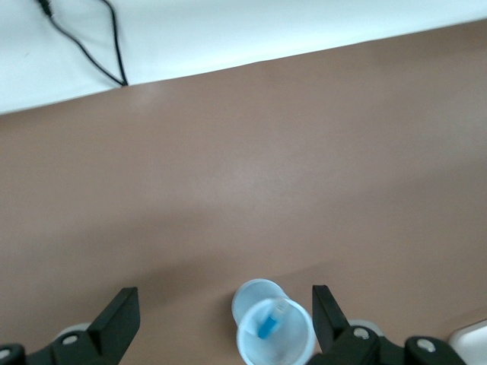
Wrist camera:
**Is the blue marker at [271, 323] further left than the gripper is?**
No.

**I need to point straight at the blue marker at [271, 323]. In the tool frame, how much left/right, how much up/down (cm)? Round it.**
5 cm right, then 16 cm down.

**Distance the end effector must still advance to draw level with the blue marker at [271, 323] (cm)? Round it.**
~22 cm.

